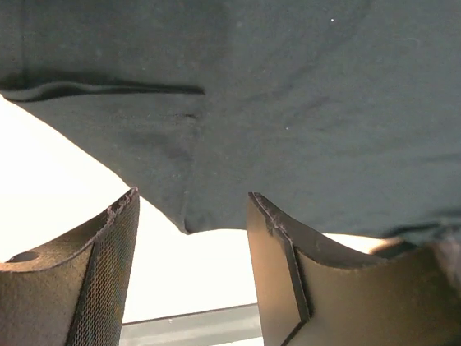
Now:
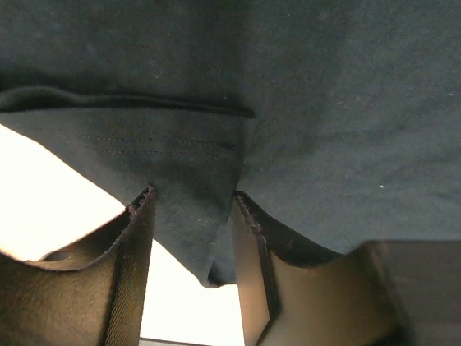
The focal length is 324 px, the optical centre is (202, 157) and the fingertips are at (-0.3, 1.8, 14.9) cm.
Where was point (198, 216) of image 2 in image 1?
[173, 173]
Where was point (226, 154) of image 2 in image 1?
[189, 121]
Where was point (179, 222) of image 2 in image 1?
[159, 181]
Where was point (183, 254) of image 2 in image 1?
[163, 207]
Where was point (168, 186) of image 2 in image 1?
[151, 151]
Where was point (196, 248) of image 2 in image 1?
[173, 200]
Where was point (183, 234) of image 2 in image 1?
[162, 191]
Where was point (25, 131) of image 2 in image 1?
[46, 116]
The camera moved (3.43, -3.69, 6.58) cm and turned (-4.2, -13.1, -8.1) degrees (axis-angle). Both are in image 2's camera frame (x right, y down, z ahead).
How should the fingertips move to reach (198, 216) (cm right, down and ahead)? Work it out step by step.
Match in image 1: (173, 173)
Lens distortion: small
Without the rotation = (173, 173) rotated by (4.2, 13.1, 8.1) degrees = (247, 150)
Parallax in y = 150 − 216 = -66 px
Pixels from centre = 150 − 157 = -7 px
Depth = (focal length × move down − pixels from centre × move ahead) / parallax = (324 × (-3.69) − (-7) × 6.58) / (-66) = (-1195.56 − (-46.06)) / (-66) = -1149.5 / (-66) = 17.4 cm
Right of the camera = (x − centre x) × depth / focal length = (198 − 202) × 17.4 / 324 = -0.2 cm
Down from the camera = (y − centre y) × depth / focal length = (216 − 157) × 17.4 / 324 = 3.2 cm
From the fingertips = (right, down, depth) − fingertips = (-0.2, 3.2, 17.4) − (-0.3, 1.8, 14.9) = (0.1, 1.4, 2.5) cm
Between the fingers? no
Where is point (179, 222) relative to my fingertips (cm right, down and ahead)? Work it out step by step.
Match in image 1: (159, 181)
Lens distortion: small
Without the rotation = (159, 181) rotated by (4.2, 13.1, 8.1) degrees = (232, 156)
Parallax in y = 156 − 222 = -66 px
Pixels from centre = 156 − 157 = -1 px
Depth = (focal length × move down − pixels from centre × move ahead) / parallax = (324 × (-3.69) − (-1) × 6.58) / (-66) = (-1195.56 − (-6.58)) / (-66) = -1188.98 / (-66) = 18.0 cm
Right of the camera = (x − centre x) × depth / focal length = (179 − 202) × 18.0 / 324 = -1.3 cm
Down from the camera = (y − centre y) × depth / focal length = (222 − 157) × 18.0 / 324 = 3.6 cm
From the fingertips = (right, down, depth) − fingertips = (-1.3, 3.6, 18.0) − (-0.3, 1.8, 14.9) = (-1.0, 1.8, 3.1) cm
Between the fingers? no
